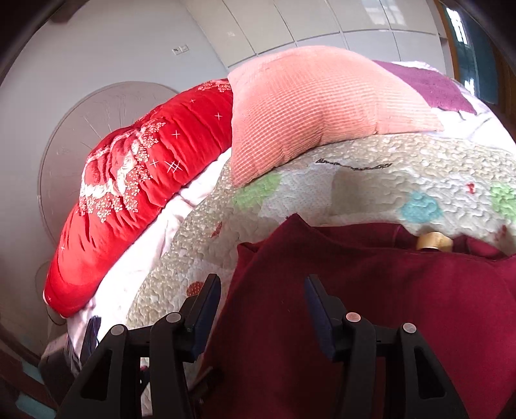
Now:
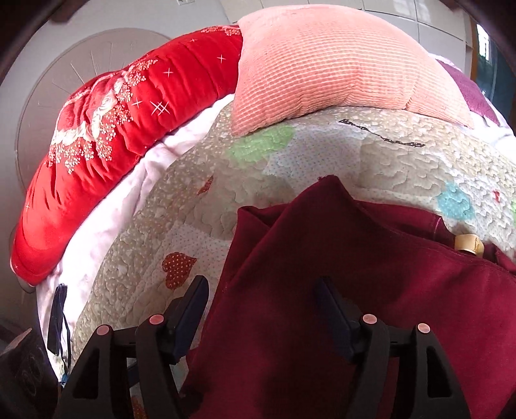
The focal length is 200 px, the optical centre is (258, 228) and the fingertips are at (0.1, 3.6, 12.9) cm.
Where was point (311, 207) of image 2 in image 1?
[282, 239]
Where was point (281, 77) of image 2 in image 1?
[262, 135]
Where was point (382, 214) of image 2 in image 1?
[342, 235]
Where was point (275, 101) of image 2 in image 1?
[261, 156]
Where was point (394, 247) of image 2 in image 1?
[355, 259]
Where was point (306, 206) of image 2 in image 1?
[280, 238]
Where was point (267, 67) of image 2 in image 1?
[251, 128]
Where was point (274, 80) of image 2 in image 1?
[258, 138]
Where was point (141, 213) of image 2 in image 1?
[167, 254]
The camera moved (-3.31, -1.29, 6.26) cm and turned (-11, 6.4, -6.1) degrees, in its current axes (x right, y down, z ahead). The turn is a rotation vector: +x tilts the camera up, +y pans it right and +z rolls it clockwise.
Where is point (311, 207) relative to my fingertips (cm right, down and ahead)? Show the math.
In image 1: (282, 239)
Lens distortion: small
With the camera's turn undone = (282, 239) rotated by (11, -6.4, 6.1) degrees = (260, 202)
Shift in x = 260 - 311 = -51 px
Pixels from centre = 260 - 258 = 2 px
Depth = (focal length * move right - pixels from centre * move ahead) / shift = (200 * (-3.31) - 2 * 6.26) / (-51) = (-662 - 12.52) / (-51) = -674.52 / (-51) = 13.2 cm
Right of the camera = (x - centre x) * depth / focal length = (311 - 258) * 13.2 / 200 = 3.5 cm
Down from the camera = (y - centre y) * depth / focal length = (207 - 228) * 13.2 / 200 = -1.4 cm
From the fingertips = (right, down, depth) - fingertips = (3.5, -1.4, 13.2) - (0.1, 3.6, 12.9) = (3.4, -5.0, 0.3) cm
Between the fingers? no
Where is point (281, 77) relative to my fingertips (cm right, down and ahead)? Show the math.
In image 1: (262, 135)
Lens distortion: too large to triangulate
Estimated depth ~ 18.9 cm
Right of the camera ~ 2.8 cm
Down from the camera ~ -18.3 cm
From the fingertips = (right, down, depth) - fingertips = (2.8, -18.3, 18.9) - (0.1, 3.6, 12.9) = (2.7, -21.9, 6.0) cm
Between the fingers? no
